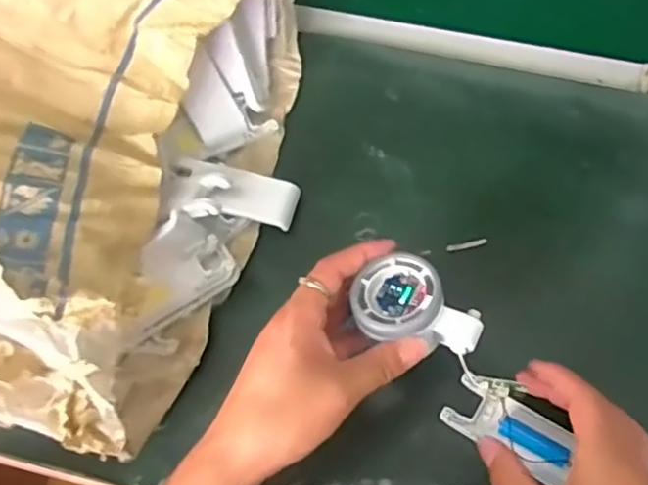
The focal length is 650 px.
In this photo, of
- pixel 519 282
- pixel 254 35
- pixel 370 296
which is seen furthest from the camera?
pixel 254 35

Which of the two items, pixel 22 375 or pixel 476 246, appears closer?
pixel 22 375

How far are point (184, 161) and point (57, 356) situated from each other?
19.1cm

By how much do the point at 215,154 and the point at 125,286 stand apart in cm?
17.1

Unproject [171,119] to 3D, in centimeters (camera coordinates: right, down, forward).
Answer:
(-11.4, -9.7, 54.1)

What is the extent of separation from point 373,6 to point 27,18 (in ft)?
1.052

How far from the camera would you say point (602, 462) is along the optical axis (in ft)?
1.110

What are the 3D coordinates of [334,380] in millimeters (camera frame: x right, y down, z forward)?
(8, 77, 374)

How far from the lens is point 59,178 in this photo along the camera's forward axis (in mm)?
494

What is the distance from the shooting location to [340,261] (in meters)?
0.414

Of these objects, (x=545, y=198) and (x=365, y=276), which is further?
(x=545, y=198)

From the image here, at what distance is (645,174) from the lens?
504 mm

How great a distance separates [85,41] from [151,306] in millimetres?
210

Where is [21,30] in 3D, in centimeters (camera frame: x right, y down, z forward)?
(-21.4, -15.5, 52.1)

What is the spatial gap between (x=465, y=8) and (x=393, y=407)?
0.701 metres

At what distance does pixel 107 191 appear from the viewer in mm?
485

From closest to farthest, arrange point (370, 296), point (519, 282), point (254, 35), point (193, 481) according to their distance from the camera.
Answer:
point (193, 481), point (370, 296), point (519, 282), point (254, 35)

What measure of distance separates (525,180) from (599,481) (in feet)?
0.850

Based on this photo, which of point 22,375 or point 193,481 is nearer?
point 193,481

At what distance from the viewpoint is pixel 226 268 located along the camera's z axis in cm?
50.8

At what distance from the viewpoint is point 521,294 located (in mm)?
500

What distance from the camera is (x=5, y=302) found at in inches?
17.29

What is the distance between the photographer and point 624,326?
1.560ft
